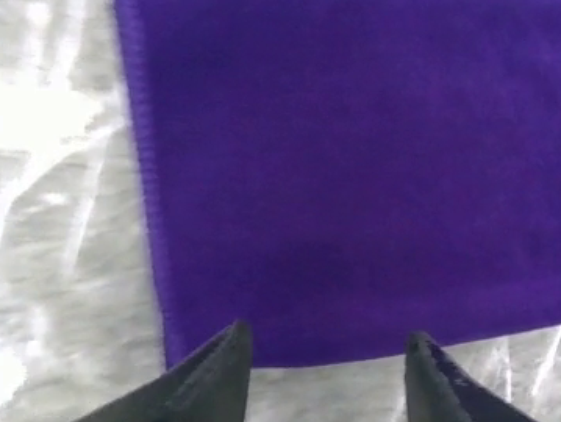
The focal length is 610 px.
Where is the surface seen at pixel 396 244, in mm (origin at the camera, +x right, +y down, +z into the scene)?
(55, 16, 288)

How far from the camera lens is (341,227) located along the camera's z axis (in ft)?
0.92

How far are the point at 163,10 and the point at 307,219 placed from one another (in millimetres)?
102

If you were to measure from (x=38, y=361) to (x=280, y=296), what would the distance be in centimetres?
10.4

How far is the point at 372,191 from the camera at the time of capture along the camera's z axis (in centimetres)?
28.4

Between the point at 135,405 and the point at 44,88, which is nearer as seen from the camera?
the point at 135,405

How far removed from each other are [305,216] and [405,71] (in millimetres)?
83

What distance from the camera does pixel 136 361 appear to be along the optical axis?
27.2cm

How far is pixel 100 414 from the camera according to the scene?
0.09 meters

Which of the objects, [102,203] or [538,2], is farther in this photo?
[538,2]

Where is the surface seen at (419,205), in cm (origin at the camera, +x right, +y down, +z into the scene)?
(6.7, -0.3, 29.1)

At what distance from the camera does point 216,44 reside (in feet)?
0.84

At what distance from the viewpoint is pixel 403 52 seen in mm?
285

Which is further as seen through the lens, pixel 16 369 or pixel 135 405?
pixel 16 369

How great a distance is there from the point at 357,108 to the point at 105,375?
16.2 centimetres

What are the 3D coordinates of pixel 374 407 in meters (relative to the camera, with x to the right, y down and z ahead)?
(0.048, 0.100, 0.302)

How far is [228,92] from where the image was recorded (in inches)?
10.37

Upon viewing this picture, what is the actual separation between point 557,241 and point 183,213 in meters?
0.20

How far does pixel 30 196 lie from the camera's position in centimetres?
26.1

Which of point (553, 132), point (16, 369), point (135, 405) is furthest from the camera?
point (553, 132)

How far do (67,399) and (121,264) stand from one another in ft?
0.20

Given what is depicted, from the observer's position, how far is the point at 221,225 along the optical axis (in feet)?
0.87

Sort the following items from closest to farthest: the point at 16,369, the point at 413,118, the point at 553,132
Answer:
the point at 16,369
the point at 413,118
the point at 553,132
